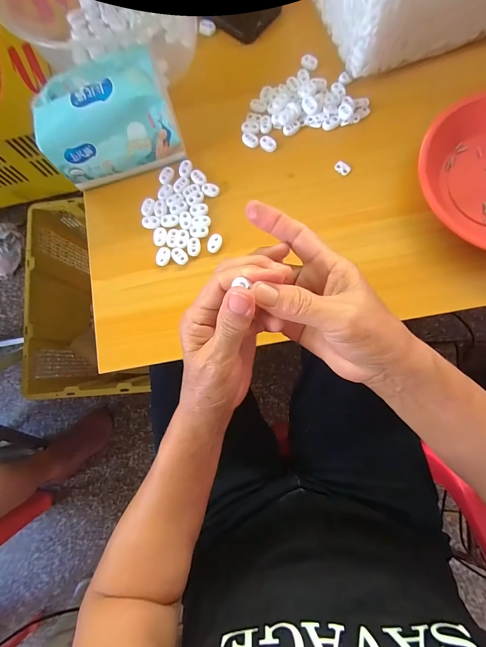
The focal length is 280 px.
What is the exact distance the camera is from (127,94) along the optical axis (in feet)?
0.913

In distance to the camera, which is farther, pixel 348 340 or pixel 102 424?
pixel 102 424

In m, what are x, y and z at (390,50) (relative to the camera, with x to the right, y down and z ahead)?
(0.167, -0.309, 0.313)

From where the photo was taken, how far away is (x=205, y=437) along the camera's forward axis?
0.793ft

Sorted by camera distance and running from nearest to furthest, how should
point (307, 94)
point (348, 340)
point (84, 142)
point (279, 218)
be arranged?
point (348, 340) < point (279, 218) < point (84, 142) < point (307, 94)

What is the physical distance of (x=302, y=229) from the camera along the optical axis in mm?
210

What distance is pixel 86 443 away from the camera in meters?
0.806

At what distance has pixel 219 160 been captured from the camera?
0.346 meters

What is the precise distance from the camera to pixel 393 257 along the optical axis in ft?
1.042

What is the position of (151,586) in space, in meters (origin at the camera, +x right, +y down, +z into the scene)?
(-0.083, 0.239, 0.251)

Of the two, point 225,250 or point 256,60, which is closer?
point 225,250

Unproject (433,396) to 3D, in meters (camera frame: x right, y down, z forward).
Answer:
(0.143, 0.055, 0.208)

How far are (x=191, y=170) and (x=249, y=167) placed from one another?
71 mm

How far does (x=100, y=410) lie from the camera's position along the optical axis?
82.6cm

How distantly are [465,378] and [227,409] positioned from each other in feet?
0.620

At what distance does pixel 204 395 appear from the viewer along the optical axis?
0.213 m

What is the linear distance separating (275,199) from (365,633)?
404mm

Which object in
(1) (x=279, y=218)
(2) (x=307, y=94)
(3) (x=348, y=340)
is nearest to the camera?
(3) (x=348, y=340)

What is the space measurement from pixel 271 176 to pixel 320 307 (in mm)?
237

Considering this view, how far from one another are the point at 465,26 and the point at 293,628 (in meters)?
0.615

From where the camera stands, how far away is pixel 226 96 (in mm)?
360

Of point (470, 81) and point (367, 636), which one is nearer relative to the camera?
point (367, 636)

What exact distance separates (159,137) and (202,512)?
0.410m
